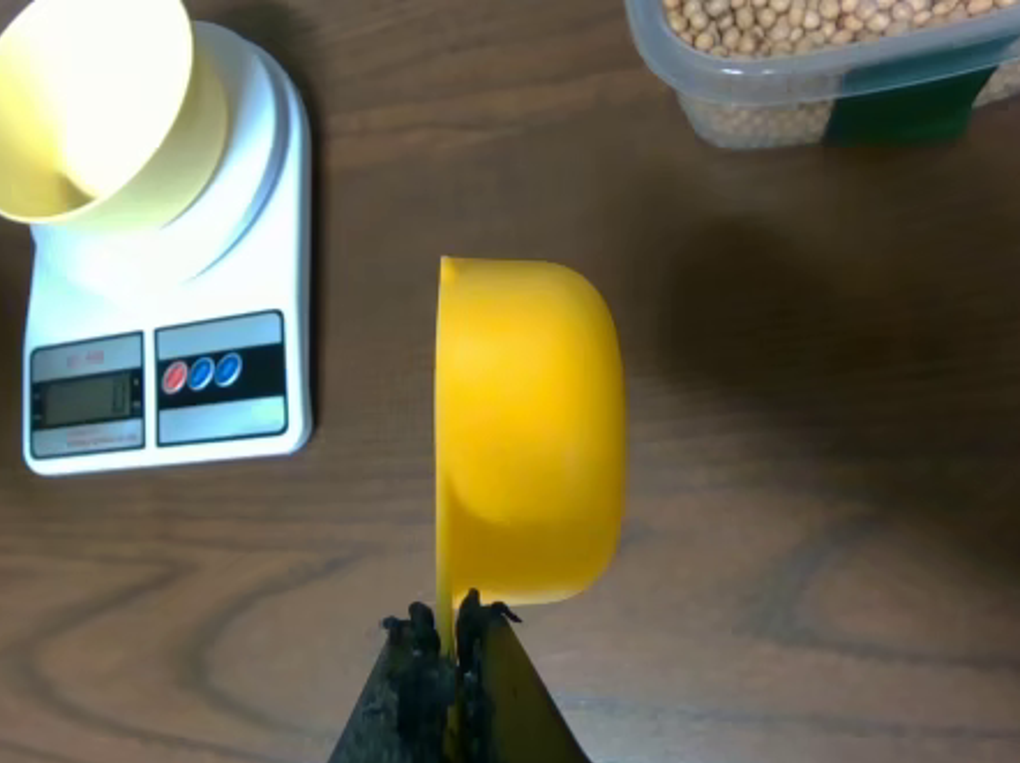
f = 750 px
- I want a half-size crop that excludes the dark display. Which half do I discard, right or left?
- Left
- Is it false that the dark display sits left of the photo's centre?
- No
